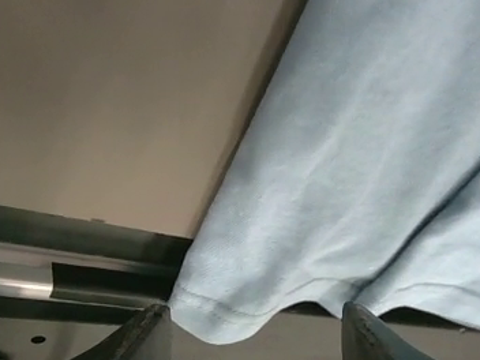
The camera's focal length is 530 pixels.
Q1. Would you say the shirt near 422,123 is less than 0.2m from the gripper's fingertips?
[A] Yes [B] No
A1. A

